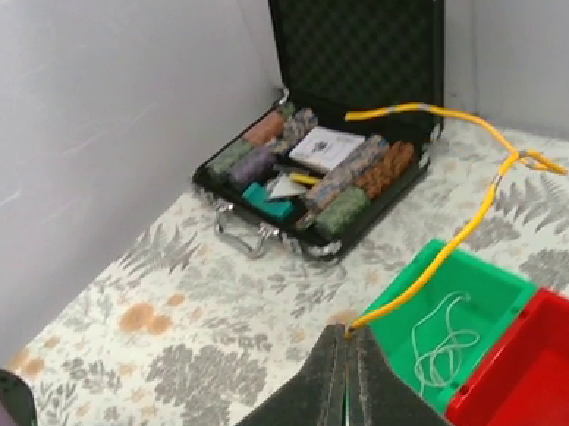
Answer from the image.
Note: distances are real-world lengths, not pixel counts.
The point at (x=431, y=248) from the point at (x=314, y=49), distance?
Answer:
About 41.3 cm
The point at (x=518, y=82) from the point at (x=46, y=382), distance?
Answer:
About 70.2 cm
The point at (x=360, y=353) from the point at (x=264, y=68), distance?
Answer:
About 97.3 cm
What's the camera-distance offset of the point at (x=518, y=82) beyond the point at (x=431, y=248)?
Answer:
About 17.1 cm
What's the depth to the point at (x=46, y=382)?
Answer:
About 72.1 cm
